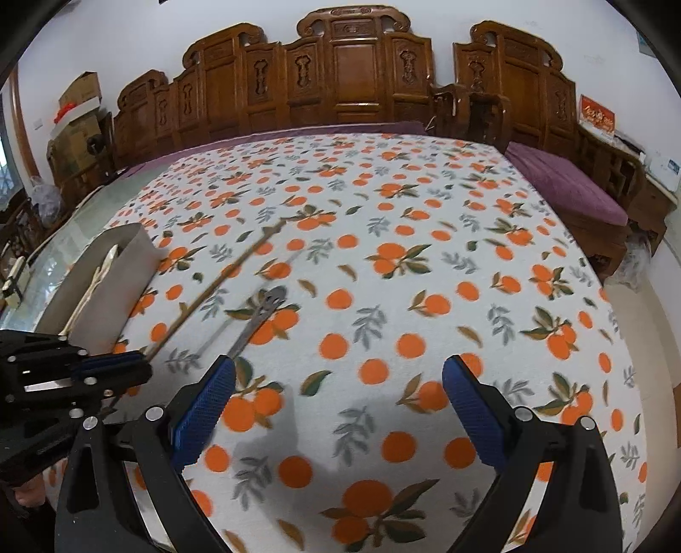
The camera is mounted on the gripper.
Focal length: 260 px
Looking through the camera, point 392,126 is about 938 mm away.
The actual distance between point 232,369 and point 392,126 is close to 1127 mm.
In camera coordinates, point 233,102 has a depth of 1027 mm.
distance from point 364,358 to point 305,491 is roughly 98 mm
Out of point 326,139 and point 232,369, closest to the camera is point 232,369.
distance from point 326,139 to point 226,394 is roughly 557 mm
